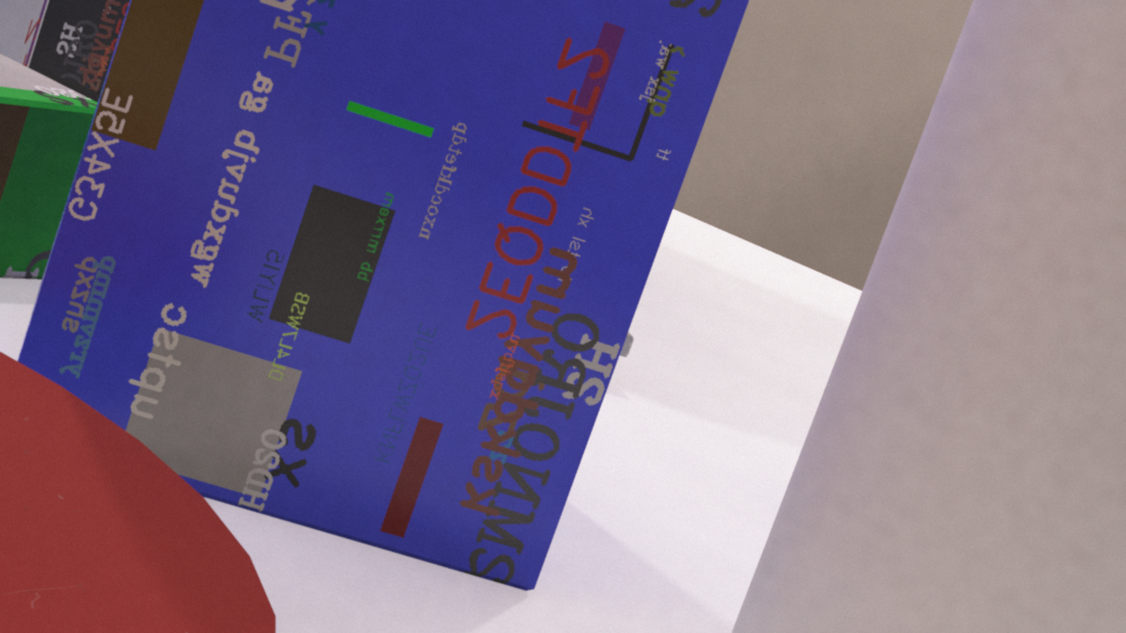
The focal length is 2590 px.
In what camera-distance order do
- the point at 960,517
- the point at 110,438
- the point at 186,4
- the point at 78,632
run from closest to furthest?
the point at 78,632
the point at 960,517
the point at 110,438
the point at 186,4

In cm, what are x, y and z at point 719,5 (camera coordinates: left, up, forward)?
(-1.9, 3.9, 32.2)

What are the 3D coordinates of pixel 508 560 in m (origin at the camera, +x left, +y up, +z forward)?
(0.007, -0.032, 0.337)

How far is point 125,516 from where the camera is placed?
0.272 metres

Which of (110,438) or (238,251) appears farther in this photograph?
(238,251)

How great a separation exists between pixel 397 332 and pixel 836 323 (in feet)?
1.003

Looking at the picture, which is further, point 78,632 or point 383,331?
point 383,331

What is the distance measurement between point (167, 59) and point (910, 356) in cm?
10.1

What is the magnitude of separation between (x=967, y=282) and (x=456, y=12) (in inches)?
3.22

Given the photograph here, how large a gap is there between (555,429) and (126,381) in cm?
5.5

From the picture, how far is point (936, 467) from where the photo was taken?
0.878ft

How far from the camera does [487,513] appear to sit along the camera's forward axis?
13.20 inches

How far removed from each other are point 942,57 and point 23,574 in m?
3.106

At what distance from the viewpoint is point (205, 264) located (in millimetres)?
323

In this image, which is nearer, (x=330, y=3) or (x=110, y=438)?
(x=110, y=438)

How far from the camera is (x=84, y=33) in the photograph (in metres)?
0.571

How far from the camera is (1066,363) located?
0.258 m

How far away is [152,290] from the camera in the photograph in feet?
1.058

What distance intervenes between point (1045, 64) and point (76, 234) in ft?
0.405

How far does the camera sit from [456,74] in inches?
12.62

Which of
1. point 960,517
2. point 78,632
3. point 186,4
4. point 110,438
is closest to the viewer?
point 78,632

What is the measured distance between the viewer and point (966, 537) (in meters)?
0.264

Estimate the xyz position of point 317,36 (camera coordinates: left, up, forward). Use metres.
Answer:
(0.030, 0.034, 0.317)
